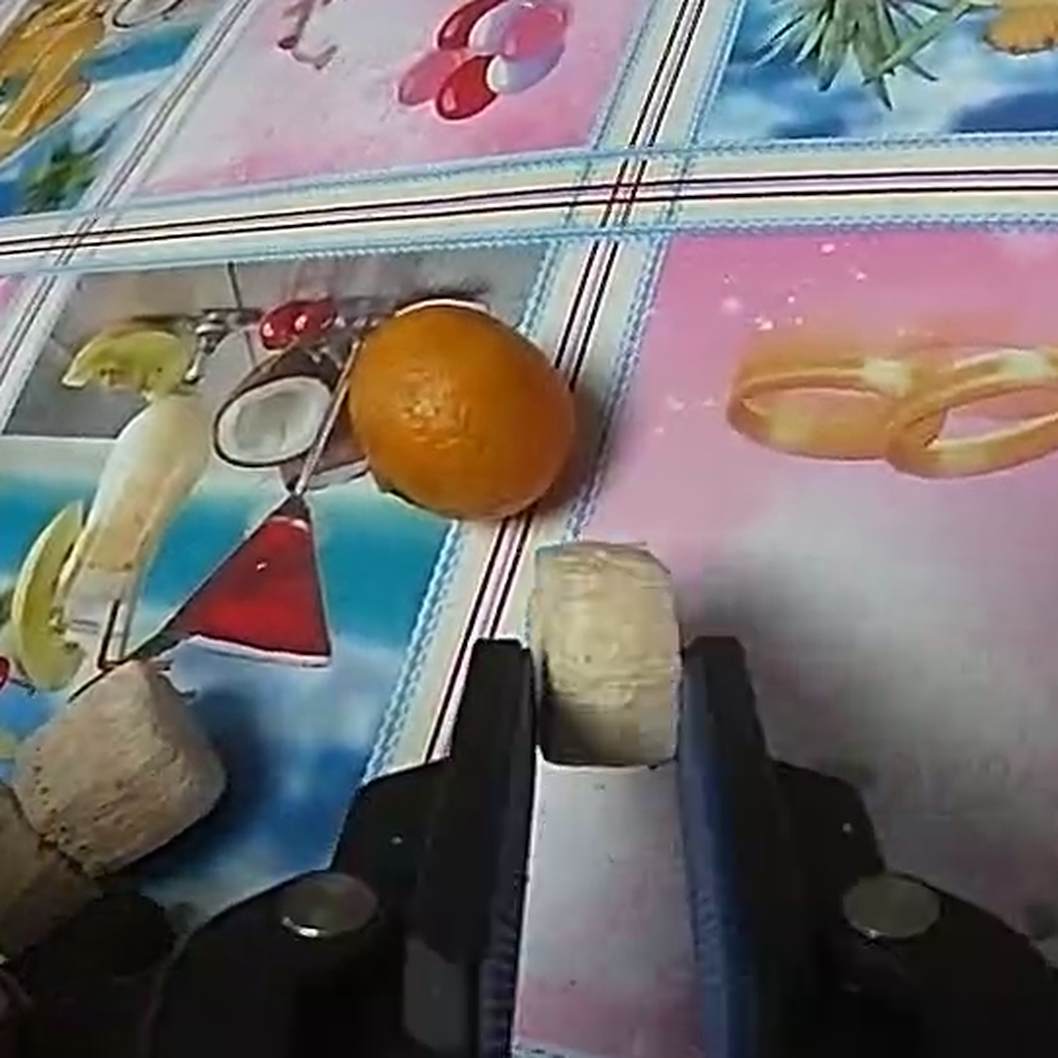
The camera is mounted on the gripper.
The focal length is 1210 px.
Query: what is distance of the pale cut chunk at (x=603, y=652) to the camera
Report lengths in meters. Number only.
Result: 0.120
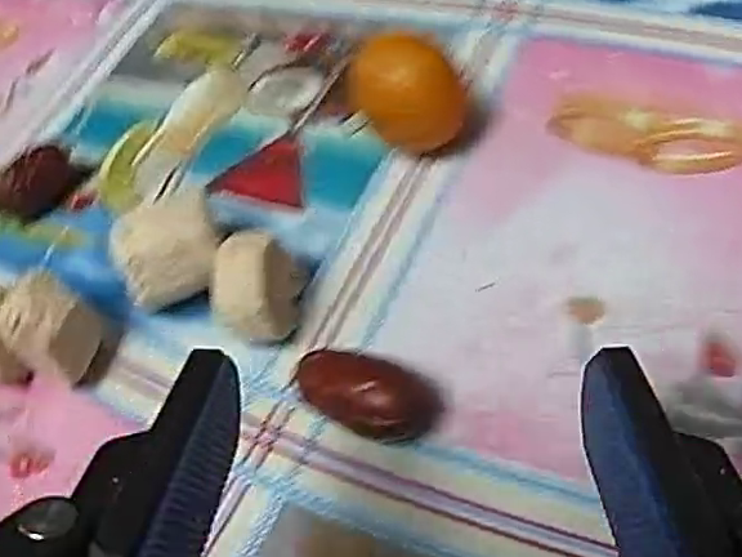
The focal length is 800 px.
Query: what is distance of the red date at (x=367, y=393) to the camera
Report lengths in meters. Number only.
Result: 0.152
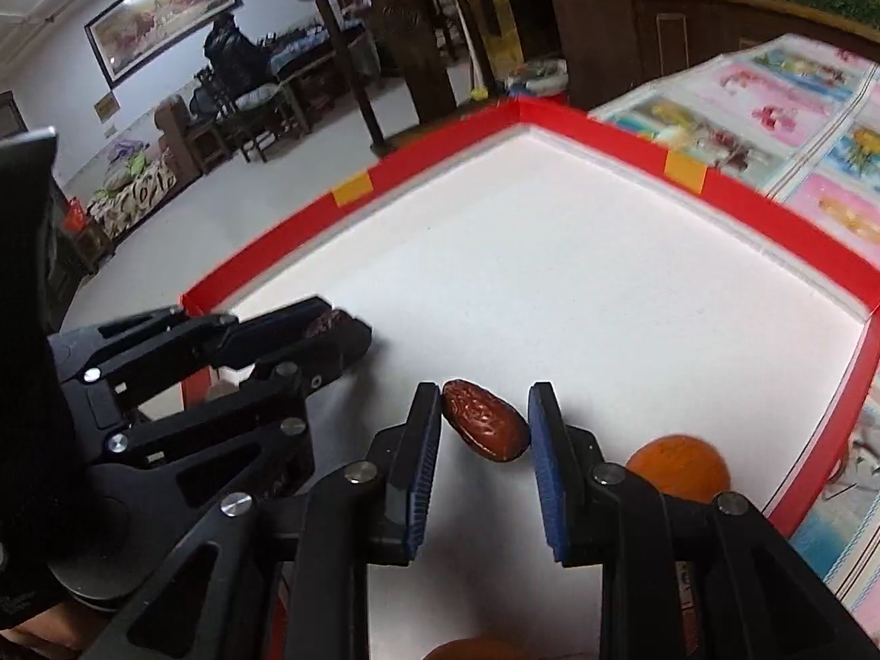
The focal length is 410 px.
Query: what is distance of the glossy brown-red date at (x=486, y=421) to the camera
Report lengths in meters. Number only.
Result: 0.116
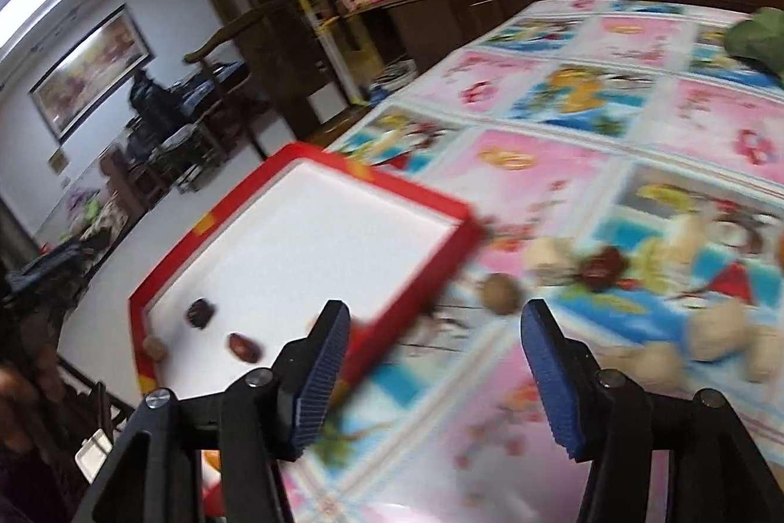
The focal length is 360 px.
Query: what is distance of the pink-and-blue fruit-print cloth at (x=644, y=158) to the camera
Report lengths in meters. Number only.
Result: 0.229
